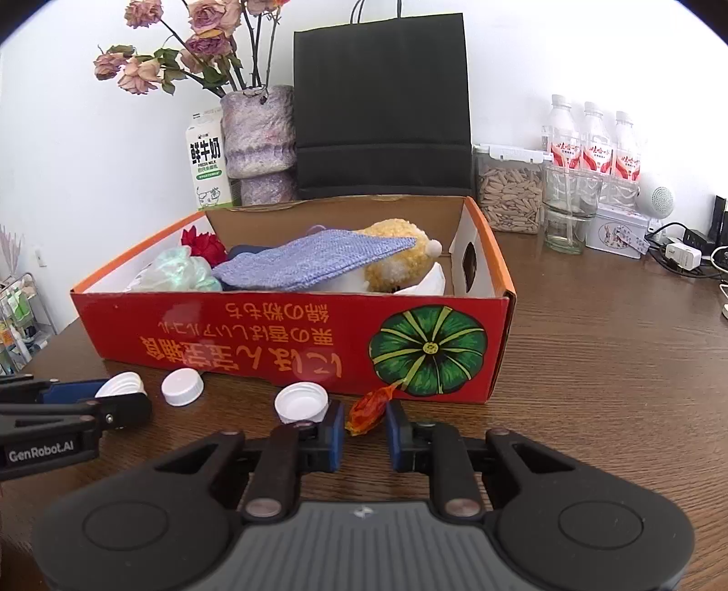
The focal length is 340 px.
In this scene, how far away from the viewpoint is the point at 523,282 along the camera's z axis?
0.311 metres

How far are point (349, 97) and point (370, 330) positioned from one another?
0.397 meters

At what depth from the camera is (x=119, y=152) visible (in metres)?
0.611

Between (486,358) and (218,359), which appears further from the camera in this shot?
(218,359)

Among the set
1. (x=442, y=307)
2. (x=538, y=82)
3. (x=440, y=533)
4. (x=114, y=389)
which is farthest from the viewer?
(x=538, y=82)

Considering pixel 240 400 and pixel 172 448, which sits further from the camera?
pixel 240 400

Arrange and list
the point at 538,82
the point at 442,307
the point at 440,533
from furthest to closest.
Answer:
the point at 538,82 → the point at 442,307 → the point at 440,533

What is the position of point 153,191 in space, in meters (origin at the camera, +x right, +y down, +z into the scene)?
(-0.516, -0.336, 0.658)

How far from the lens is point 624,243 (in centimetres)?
37.0

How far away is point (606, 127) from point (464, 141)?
278 mm

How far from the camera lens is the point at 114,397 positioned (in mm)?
146

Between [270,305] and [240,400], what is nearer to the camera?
[270,305]

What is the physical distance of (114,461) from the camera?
0.153 meters

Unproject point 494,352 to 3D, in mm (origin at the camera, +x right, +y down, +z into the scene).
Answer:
(64, 12, 160)

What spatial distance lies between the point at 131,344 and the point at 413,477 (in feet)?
0.721

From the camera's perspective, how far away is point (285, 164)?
18.57 inches

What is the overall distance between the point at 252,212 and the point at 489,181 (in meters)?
0.315

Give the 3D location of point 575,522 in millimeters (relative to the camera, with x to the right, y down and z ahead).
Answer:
(38, 35, 44)

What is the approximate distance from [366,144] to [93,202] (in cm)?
86.7

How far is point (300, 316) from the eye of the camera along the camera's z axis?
167 mm

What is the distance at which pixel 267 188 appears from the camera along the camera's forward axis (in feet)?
1.625

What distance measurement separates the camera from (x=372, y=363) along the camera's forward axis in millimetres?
177

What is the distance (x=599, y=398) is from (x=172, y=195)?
847 millimetres
